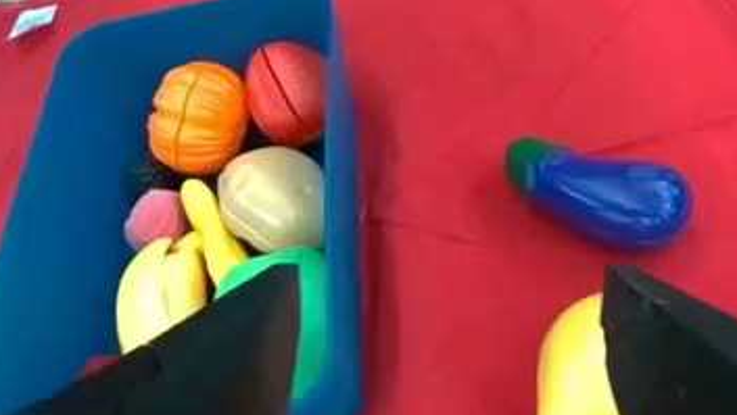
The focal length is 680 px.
Q1. Should a planner that only sees the right half of the picture be able to grasp the yellow banana at 161,295?
A1. No.

Q2. To push the yellow banana at 161,295 away from the gripper, which side of it should your hand go on, right or left, as seen from the camera?
A2. Right.

